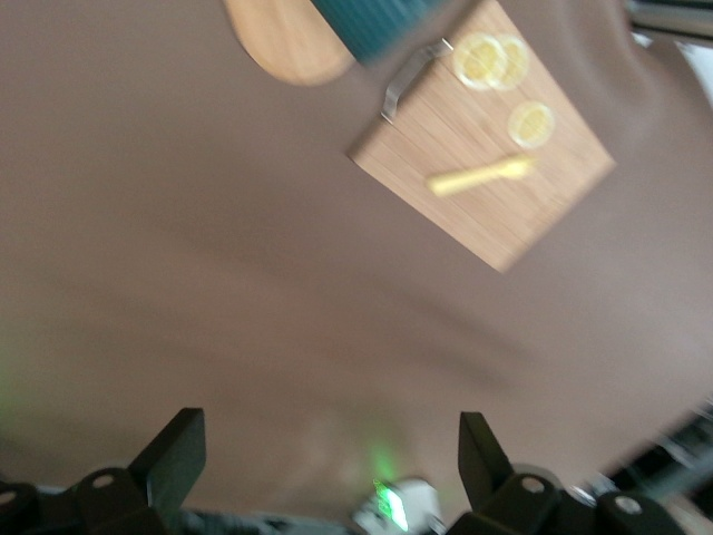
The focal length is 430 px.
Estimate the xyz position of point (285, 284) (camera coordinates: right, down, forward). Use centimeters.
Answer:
(-11.1, 1.9, 64.4)

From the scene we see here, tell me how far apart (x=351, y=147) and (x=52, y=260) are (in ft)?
1.308

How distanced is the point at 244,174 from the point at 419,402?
60.8 cm

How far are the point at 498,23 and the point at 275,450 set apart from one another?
82.5 centimetres

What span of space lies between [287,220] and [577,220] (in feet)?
1.568

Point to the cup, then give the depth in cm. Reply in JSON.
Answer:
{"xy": [374, 23], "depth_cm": 22.4}

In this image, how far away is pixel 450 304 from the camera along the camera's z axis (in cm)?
75.8

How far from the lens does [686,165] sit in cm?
70.6

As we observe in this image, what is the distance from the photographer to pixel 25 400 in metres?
0.648

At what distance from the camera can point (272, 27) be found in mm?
444

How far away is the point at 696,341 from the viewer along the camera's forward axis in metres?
1.057

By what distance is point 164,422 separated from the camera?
0.751m

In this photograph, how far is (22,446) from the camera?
0.699 metres

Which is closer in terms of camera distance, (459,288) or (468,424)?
(468,424)

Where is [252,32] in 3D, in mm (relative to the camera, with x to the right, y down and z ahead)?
(-111, -247, 442)

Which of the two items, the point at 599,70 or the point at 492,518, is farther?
the point at 599,70

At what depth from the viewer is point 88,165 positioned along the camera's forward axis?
0.481 metres

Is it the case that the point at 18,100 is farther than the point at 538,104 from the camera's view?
No
